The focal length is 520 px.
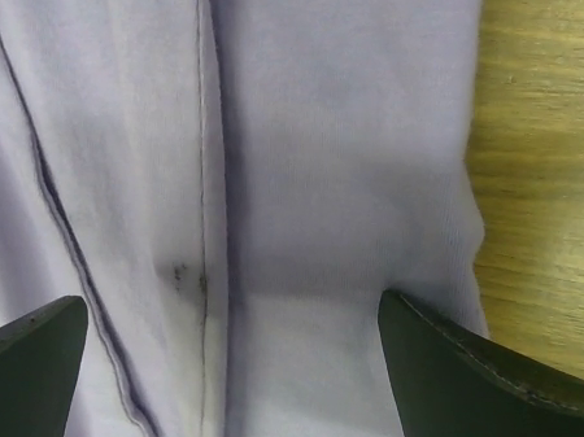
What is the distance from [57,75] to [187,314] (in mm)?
88

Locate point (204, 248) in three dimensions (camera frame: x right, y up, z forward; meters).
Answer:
(-0.027, -0.009, 0.156)

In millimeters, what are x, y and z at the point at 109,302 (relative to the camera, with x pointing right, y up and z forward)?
(-67, -31, 183)

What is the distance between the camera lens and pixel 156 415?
19.6 centimetres

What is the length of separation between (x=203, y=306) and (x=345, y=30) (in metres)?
0.093

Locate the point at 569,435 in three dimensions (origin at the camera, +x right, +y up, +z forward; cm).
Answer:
(3.4, -2.6, 6.4)

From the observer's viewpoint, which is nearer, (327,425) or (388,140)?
(388,140)

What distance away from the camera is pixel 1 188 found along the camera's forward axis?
0.178m

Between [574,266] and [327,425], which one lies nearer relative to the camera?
[574,266]

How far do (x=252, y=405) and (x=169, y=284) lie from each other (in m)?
0.052

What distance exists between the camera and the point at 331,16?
0.127 m

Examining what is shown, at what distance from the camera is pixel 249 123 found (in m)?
0.143

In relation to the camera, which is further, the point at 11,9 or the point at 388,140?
the point at 11,9

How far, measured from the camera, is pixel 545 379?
8.6 centimetres

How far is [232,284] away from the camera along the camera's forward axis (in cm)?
16.2

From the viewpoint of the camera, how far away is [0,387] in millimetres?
92

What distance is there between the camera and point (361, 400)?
0.164 meters

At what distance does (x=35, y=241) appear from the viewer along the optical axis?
185mm

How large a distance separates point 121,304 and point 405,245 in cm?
10.4

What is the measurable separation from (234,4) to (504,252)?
0.310 ft

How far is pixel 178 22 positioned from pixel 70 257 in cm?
9.5
